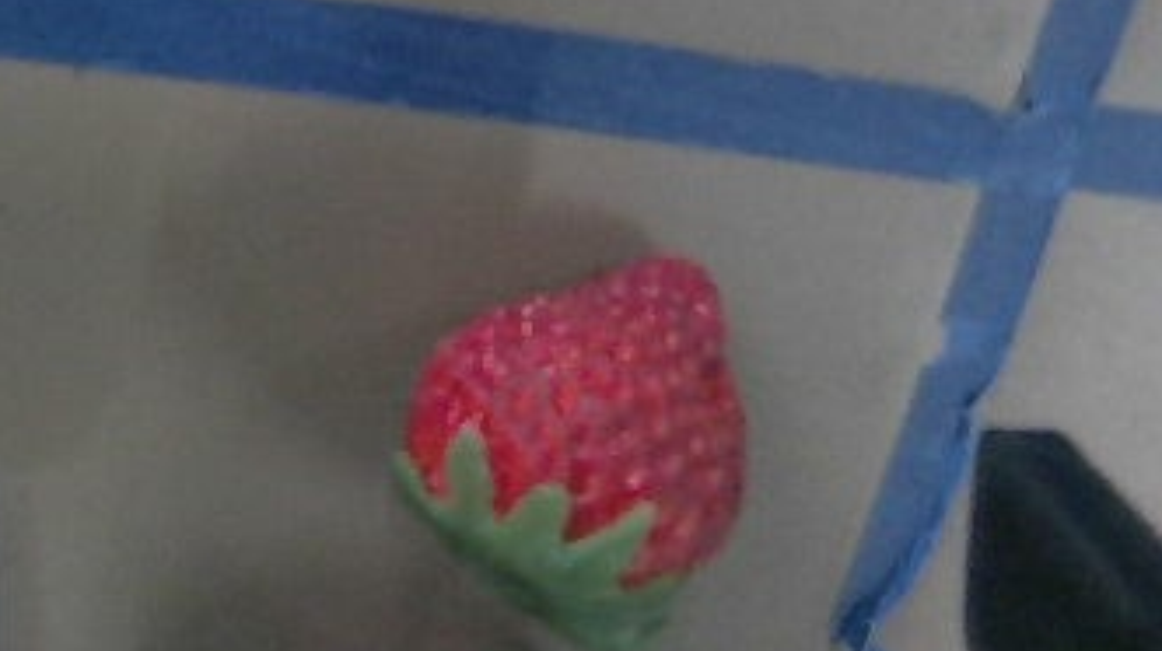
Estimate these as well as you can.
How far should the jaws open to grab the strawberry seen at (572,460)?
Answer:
30 mm
